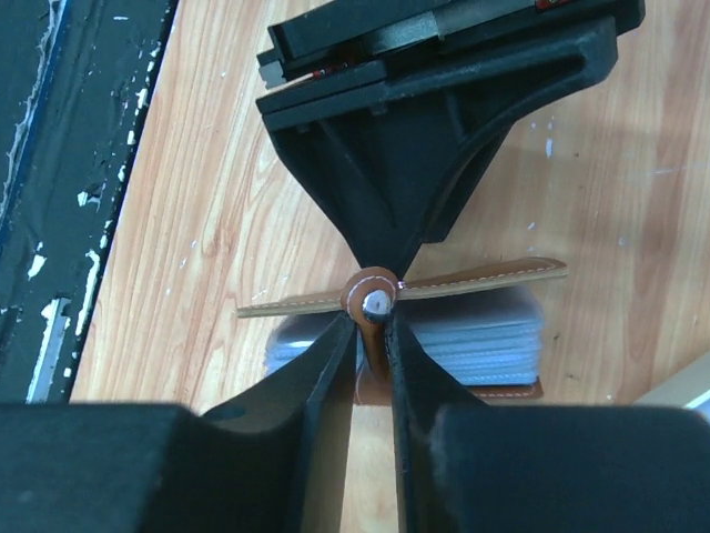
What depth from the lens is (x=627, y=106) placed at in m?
0.212

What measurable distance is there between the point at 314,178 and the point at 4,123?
0.224 metres

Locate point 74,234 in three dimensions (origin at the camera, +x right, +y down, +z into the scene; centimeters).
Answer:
(-15.2, -1.7, 27.0)

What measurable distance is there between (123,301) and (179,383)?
53 millimetres

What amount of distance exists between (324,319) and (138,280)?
13.8 cm

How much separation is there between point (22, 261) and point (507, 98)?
27.4 cm

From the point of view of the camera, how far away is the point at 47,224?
0.899 ft

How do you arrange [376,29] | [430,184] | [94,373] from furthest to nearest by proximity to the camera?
[94,373]
[430,184]
[376,29]

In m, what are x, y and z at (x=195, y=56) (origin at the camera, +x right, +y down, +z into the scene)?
(-0.086, -0.115, 0.265)

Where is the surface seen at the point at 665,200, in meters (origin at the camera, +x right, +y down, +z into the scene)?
(0.140, -0.030, 0.204)

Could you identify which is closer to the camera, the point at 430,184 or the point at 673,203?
the point at 430,184

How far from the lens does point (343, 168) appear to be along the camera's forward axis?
0.163 metres

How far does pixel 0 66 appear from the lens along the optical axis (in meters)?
0.288

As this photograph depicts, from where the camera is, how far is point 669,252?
7.92 inches

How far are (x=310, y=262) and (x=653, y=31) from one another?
197mm

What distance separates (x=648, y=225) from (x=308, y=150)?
0.155 m

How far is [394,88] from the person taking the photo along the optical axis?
0.400ft

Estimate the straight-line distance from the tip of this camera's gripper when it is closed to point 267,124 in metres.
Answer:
0.071

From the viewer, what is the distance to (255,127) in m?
0.252

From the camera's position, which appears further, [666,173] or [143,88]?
[143,88]

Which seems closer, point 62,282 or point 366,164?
point 366,164

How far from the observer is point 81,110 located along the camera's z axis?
0.908 ft

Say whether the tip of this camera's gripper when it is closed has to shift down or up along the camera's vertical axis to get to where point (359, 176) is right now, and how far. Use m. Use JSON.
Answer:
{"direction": "up", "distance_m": 0.048}

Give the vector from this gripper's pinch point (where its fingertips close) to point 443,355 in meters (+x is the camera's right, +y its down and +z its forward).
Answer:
(0.025, 0.012, 0.013)

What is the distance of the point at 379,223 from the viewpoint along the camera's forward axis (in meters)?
0.169

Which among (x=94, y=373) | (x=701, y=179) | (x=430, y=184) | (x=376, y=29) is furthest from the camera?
(x=94, y=373)

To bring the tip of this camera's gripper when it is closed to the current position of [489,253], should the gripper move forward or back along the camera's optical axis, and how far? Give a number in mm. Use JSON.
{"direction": "forward", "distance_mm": 70}
